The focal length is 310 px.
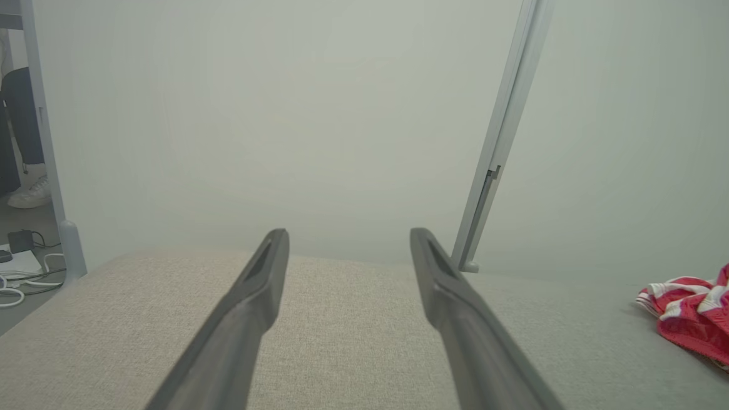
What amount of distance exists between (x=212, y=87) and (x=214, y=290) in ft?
1.446

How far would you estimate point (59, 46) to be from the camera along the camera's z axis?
21.21 inches

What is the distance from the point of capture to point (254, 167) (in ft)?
2.258

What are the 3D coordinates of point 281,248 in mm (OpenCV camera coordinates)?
(-26, 14, 95)

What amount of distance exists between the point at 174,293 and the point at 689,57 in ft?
3.639

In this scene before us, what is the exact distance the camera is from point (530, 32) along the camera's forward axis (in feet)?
2.166

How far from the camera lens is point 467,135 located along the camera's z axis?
2.326 ft

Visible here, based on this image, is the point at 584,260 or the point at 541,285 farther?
the point at 584,260

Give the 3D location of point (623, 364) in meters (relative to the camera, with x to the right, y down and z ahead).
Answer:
(0.285, 0.176, 0.328)

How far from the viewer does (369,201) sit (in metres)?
0.737

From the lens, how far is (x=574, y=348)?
0.341 metres

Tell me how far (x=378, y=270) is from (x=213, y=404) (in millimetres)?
423

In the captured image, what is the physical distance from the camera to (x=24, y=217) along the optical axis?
123.1 cm

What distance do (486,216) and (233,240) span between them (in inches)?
25.01

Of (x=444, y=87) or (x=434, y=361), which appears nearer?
(x=434, y=361)

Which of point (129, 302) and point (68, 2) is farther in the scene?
point (68, 2)

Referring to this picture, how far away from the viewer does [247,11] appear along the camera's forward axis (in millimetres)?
567

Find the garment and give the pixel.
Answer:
[709,318]
